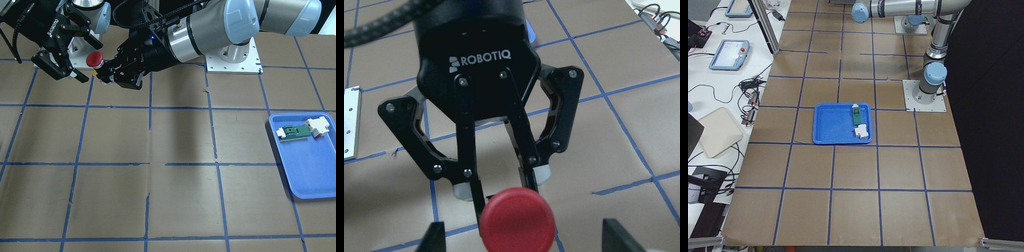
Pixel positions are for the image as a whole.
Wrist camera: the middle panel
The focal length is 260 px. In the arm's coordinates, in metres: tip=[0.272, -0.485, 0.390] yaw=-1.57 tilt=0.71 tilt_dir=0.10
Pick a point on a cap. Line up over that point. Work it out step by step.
Cap: at (516, 223)
Going straight down, the gripper lands at: (522, 226)
Gap right in the picture ≈ -0.002 m
Gap up in the picture ≈ -0.007 m
Picture right, in the arm's axes = (cos(yaw), sin(yaw)) = (cos(-1.57), sin(-1.57)) = (0.001, -1.000)
Picture up, in the arm's axes = (-sin(yaw), cos(yaw)) = (1.000, 0.001)
Move = gap right × picture right + gap up × picture up = -0.002 × (0.001, -1.000) + (-0.007) × (1.000, 0.001) = (-0.007, 0.002) m
New position = tip + move = (0.272, -0.485) + (-0.007, 0.002) = (0.265, -0.483) m
Length of the move = √((-0.007)² + 0.002²) = 0.007 m
Lined up before the move (within 0.02 m)? 0.007 < 0.02, so yes
